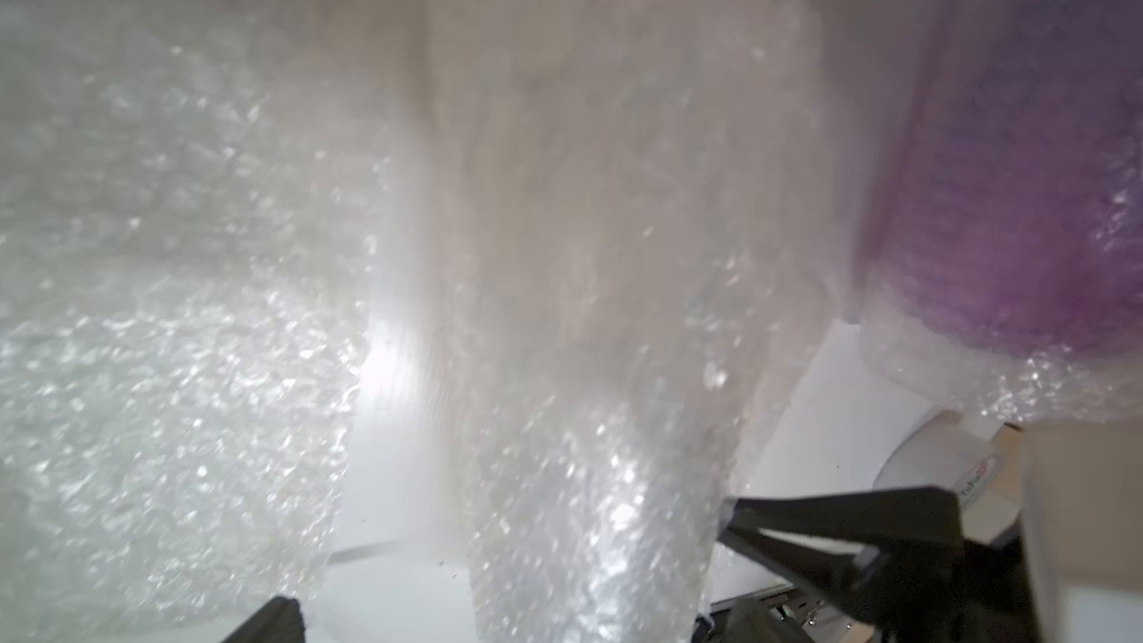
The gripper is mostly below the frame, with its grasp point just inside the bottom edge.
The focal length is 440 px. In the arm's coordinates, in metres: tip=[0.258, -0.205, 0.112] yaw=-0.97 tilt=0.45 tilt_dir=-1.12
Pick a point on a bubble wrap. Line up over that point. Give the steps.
Bubble wrap: at (141, 147)
Spot straight below the gripper: (409, 386)
Offset right in the picture ~ -0.056 m
Offset up in the picture ~ 0.082 m
Picture right, in the arm's axes = (cos(yaw), sin(yaw)) = (cos(-0.97), sin(-0.97)) = (0.565, -0.825)
Picture up, in the arm's axes = (-sin(yaw), cos(yaw)) = (0.825, 0.565)
Move = offset right * picture right + offset up * picture up = -0.056 * (0.565, -0.825) + 0.082 * (0.825, 0.565) = (0.036, 0.093) m
New position = tip + move = (0.258, -0.205) + (0.036, 0.093) = (0.294, -0.112) m
Distance to move = sqrt(0.036**2 + 0.093**2) = 0.100 m
Lined up to begin with (within 0.02 m)? 0.100 >= 0.02, so no
